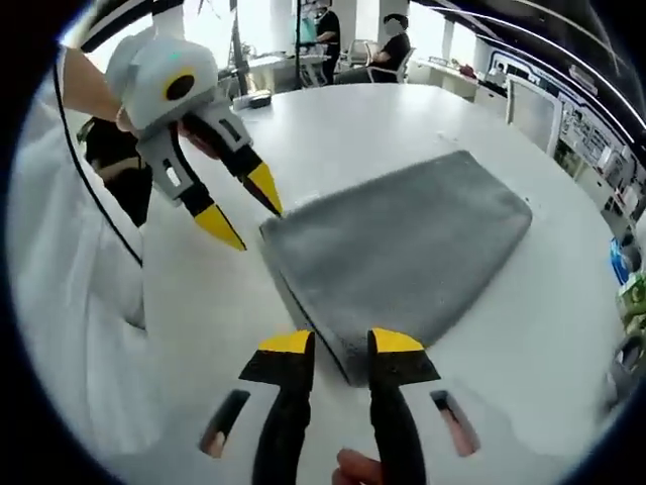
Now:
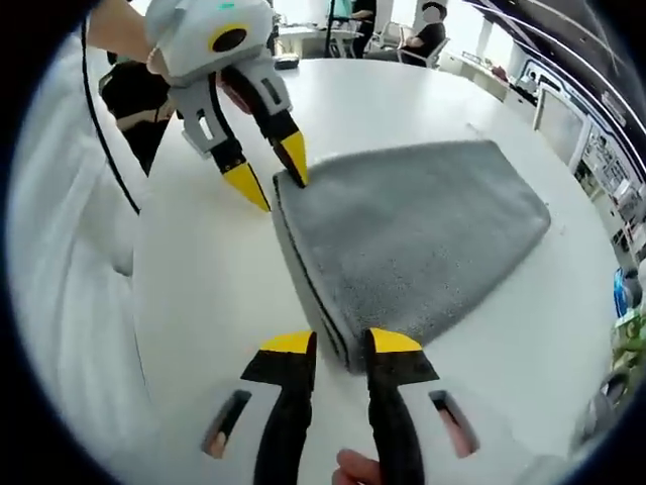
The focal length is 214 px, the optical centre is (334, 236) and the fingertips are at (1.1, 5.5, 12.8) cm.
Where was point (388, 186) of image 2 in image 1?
[369, 217]
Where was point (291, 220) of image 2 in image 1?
[281, 265]
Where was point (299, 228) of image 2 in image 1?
[291, 272]
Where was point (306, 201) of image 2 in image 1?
[293, 244]
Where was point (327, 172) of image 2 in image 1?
[311, 212]
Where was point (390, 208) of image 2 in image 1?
[371, 239]
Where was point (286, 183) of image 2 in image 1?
[273, 230]
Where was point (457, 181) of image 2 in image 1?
[434, 198]
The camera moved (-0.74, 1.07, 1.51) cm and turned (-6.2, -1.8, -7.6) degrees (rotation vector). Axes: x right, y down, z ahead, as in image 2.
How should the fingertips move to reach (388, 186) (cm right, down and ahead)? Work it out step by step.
Match in image 1: (369, 217)
Lens distortion: too large to triangulate
Depth ≈ 19.2 cm
Right of the camera ≈ 5.0 cm
Down from the camera ≈ -4.7 cm
Offset = (right, down, depth) − fingertips = (5.0, -4.7, 19.2) − (1.1, 5.5, 12.8) = (3.9, -10.2, 6.4) cm
If I closed now, would that point be between the fingertips? no
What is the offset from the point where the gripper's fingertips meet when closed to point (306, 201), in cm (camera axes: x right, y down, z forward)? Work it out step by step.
Match in image 1: (293, 244)
Lens distortion: small
With the camera's turn undone = (293, 244) rotated by (6.2, 1.8, 7.6) degrees = (301, 216)
Shift in y = 216 − 201 = 15 px
Pixels from centre = 216 − 236 = -20 px
Depth = (focal length × move down − pixels from centre × move ahead) ÷ shift = (214 × 1.07 − (-20) × 1.51) ÷ 15 = (228.98 − (-30.2)) ÷ 15 = 259.18 ÷ 15 = 17.3 cm
Right of the camera = (x − centre x) × depth ÷ focal length = (306 − 334) × 17.3 ÷ 214 = -2.3 cm
Down from the camera = (y − centre y) × depth ÷ focal length = (201 − 236) × 17.3 ÷ 214 = -2.8 cm
Offset = (right, down, depth) − fingertips = (-2.3, -2.8, 17.3) − (1.1, 5.5, 12.8) = (-3.4, -8.3, 4.5) cm
If I closed now, would that point be between the fingertips? no
